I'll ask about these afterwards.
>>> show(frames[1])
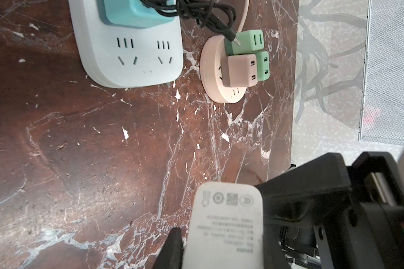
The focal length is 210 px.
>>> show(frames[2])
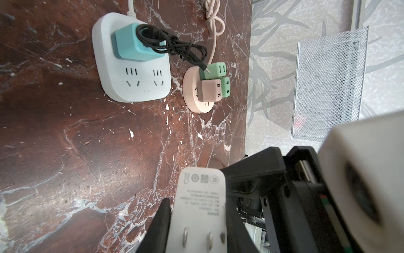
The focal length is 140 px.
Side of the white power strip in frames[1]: left.
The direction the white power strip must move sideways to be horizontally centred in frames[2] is right.
